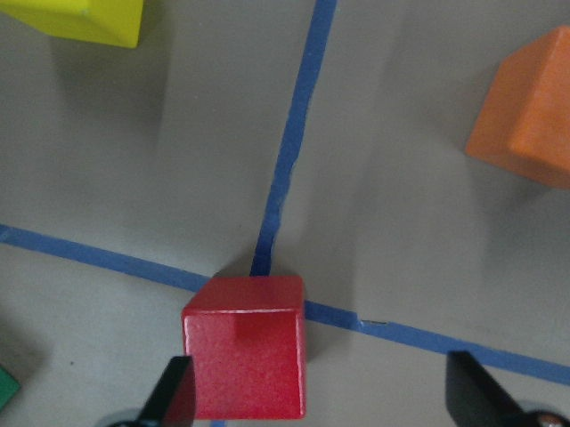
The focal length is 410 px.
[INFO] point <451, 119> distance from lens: 0.20 metres
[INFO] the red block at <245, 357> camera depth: 0.17 metres
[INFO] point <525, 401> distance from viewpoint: 0.21 metres
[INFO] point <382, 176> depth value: 0.21 metres
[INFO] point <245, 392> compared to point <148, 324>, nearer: Point <245, 392>
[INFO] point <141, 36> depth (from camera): 0.21 metres
